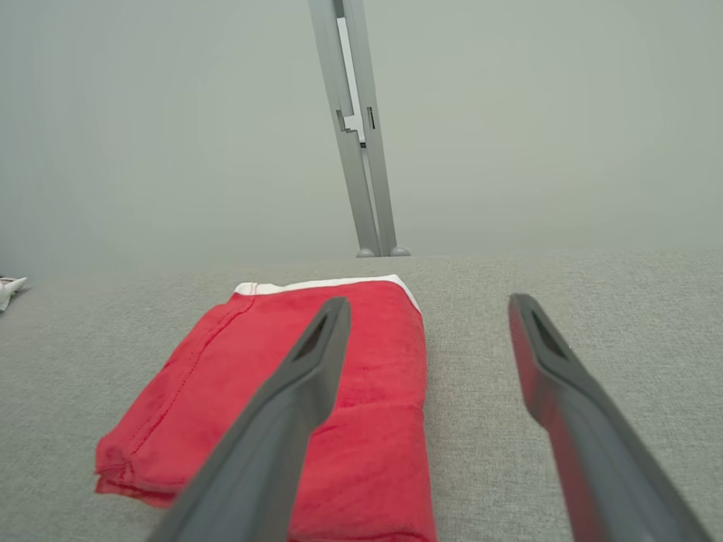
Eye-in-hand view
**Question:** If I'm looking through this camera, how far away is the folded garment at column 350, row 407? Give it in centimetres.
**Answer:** 20.6 cm.

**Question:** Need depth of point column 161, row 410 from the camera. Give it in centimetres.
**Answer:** 22.0 cm.

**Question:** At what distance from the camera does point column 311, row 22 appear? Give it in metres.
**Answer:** 0.634 m.

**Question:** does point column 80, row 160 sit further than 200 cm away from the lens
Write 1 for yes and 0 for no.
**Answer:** 0

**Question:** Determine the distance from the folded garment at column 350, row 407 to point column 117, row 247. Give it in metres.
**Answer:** 0.929 m.

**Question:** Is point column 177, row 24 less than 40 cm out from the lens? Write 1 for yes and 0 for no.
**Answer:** 0

